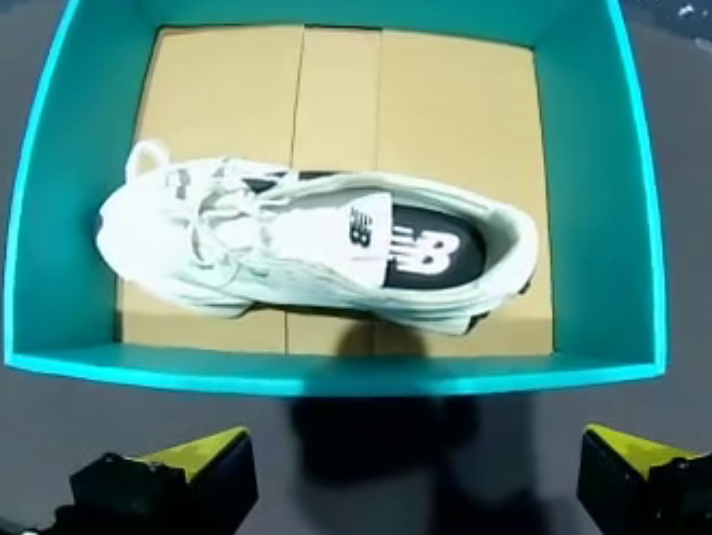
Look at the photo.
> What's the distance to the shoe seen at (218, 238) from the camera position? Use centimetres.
I'd say 23.9 centimetres.
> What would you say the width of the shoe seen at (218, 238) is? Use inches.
Somewhere near 2.9 inches.
